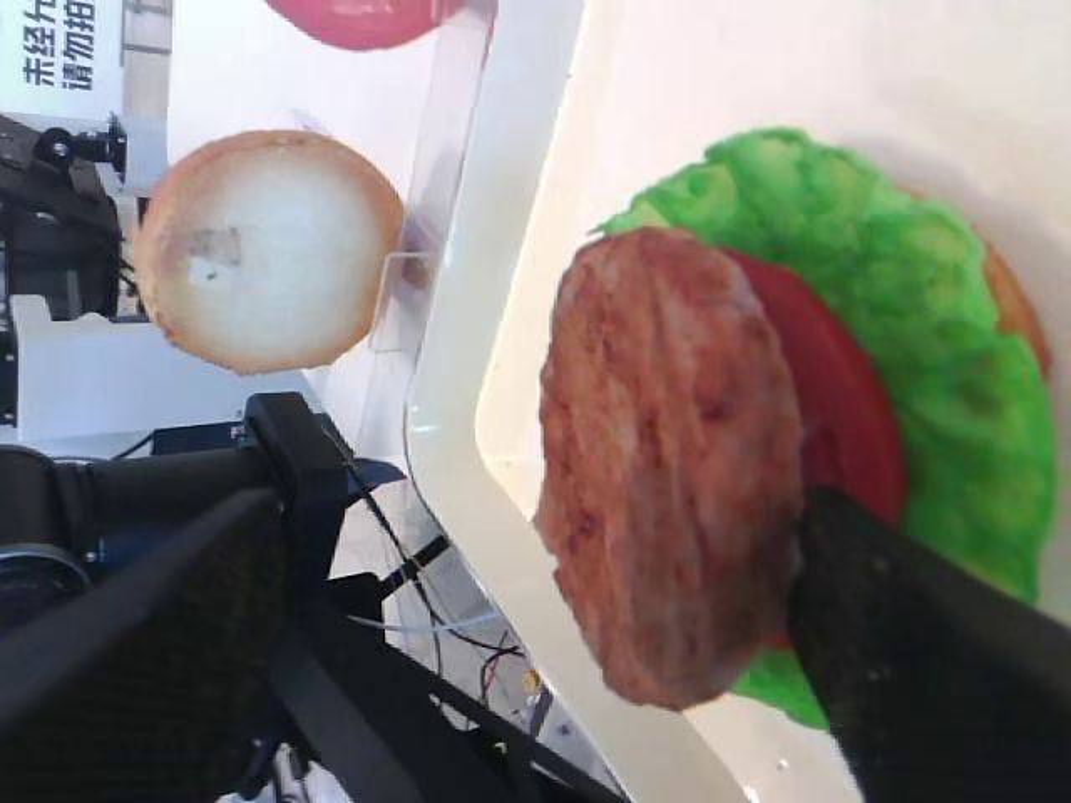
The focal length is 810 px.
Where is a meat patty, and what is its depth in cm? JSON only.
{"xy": [671, 502], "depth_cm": 12.3}
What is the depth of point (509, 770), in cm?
46.7
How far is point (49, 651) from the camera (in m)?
0.076
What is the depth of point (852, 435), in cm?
14.4
